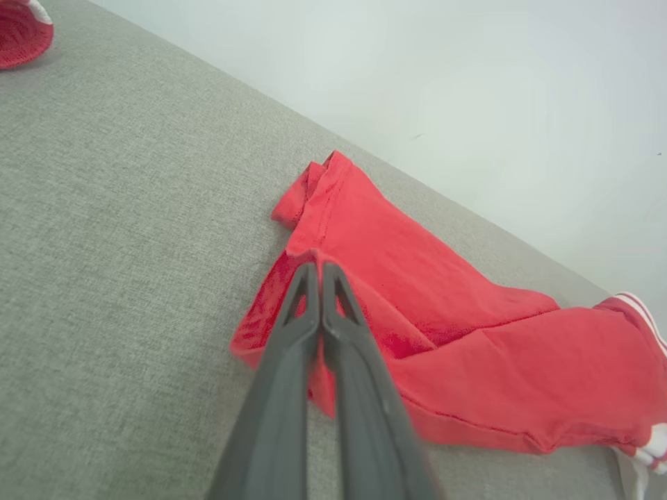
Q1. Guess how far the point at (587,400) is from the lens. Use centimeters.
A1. 23.2

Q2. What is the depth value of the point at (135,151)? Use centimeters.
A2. 19.0

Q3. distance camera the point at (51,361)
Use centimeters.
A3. 11.0

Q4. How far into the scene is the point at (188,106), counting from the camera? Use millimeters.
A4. 249

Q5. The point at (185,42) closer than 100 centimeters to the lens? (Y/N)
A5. Y.

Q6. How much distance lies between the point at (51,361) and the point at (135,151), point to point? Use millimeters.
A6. 127

